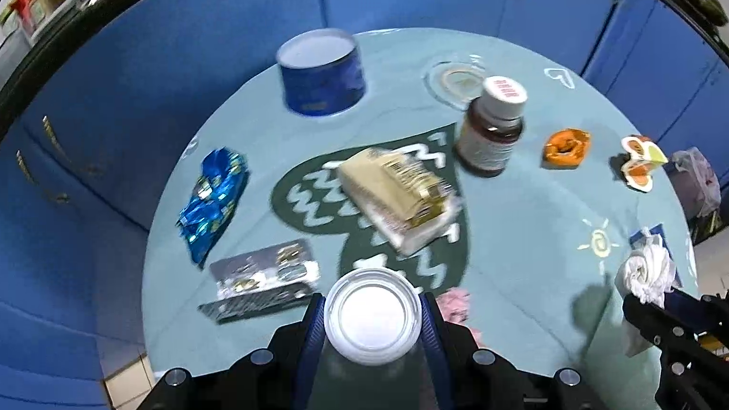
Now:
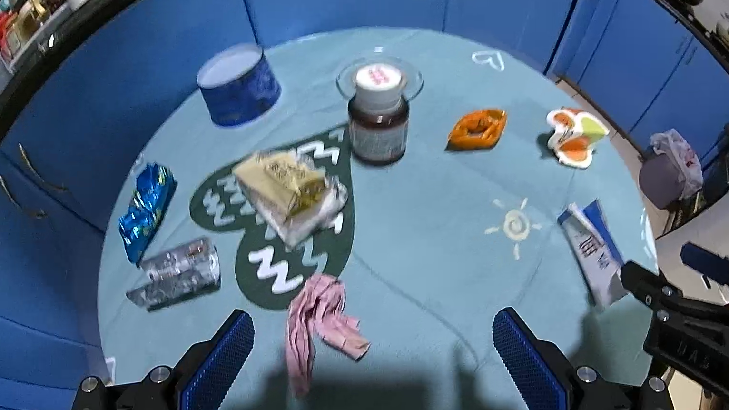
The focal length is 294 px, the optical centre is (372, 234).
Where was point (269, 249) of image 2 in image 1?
[381, 257]
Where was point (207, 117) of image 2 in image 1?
[282, 103]
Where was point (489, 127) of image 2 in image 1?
[575, 147]
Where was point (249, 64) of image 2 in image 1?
[344, 50]
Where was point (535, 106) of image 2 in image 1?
[604, 128]
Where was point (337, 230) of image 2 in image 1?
[452, 240]
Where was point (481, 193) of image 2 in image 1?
[573, 210]
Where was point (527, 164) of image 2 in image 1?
[603, 184]
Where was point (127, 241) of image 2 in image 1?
[192, 237]
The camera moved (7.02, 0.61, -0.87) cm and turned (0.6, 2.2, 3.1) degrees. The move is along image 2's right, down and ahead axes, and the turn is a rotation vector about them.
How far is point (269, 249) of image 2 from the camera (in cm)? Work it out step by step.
Match in image 1: (381, 257)
Lens distortion: small
Without the rotation = (381, 257) rotated by (-0.6, -2.2, -3.1) degrees = (371, 260)
Parallax in x = 371 - 269 = 102 px
Pixels from centre = 371 - 372 = -1 px
Depth = (focal length * move right - pixels from centre * move ahead) / parallax = (294 * 7.02 - (-1) * (-0.87)) / 102 = (2063.88 - 0.87) / 102 = 2063.01 / 102 = 20.2 cm
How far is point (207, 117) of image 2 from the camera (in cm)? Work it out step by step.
Match in image 1: (282, 103)
Lens distortion: too large to triangulate
Depth ≈ 26.1 cm
